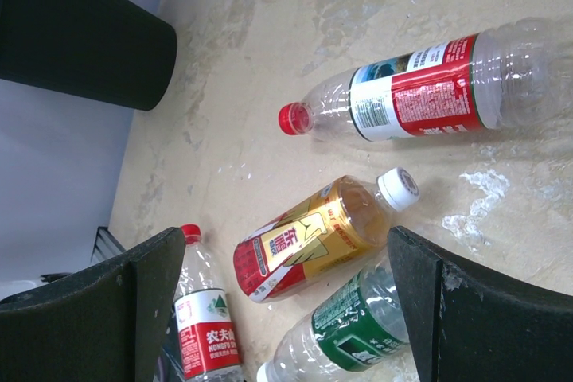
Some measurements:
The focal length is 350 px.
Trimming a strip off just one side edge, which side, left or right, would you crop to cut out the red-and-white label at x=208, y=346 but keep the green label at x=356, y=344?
left
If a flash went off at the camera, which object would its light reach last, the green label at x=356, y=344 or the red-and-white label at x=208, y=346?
the red-and-white label
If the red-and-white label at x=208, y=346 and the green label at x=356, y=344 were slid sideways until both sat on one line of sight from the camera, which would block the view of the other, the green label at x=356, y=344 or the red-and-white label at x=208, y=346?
the green label
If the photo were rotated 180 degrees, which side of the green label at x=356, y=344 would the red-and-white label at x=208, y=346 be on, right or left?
right
